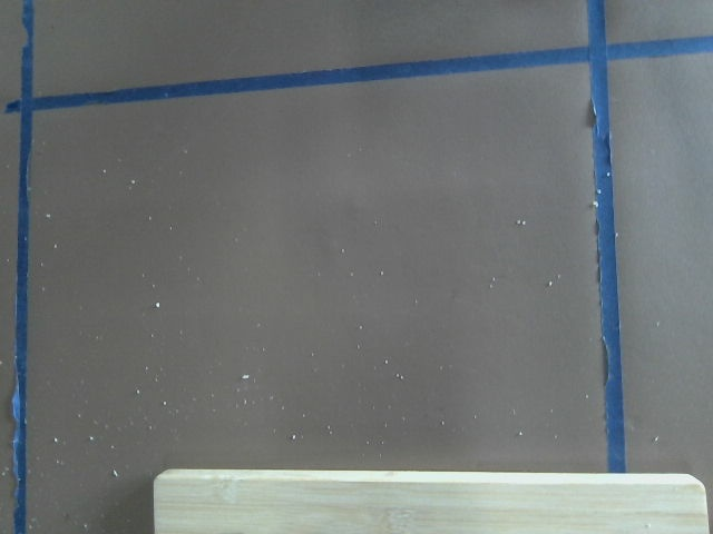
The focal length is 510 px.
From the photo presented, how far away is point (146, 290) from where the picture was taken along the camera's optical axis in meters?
0.361

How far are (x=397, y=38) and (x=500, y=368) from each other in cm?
22.4

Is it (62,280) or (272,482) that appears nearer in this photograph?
(272,482)

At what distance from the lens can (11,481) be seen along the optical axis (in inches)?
14.60

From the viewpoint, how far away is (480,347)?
0.323 m

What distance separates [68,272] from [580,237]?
0.350 metres

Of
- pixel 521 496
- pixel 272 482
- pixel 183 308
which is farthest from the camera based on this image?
pixel 183 308

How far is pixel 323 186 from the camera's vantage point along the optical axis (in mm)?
343

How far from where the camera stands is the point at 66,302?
37.0 cm

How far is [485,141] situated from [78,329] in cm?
31.0

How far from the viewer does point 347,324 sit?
1.106ft

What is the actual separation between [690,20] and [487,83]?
0.409 ft

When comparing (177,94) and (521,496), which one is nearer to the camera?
(521,496)

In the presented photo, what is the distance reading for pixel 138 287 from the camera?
0.362 m

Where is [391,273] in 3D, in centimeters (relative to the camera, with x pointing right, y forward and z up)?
(2.2, 33.4, -0.5)

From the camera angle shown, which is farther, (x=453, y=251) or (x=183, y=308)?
(x=183, y=308)

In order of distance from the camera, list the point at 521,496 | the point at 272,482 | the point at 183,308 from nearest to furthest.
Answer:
the point at 521,496, the point at 272,482, the point at 183,308

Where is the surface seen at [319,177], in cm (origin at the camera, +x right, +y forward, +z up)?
(-2.6, 34.4, 5.9)

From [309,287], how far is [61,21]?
273 mm

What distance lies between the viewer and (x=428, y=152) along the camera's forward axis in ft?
1.092

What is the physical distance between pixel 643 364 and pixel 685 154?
12.9 centimetres

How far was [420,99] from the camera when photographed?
0.335m

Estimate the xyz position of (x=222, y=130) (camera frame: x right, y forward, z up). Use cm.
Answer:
(-9.4, 35.6, 9.3)
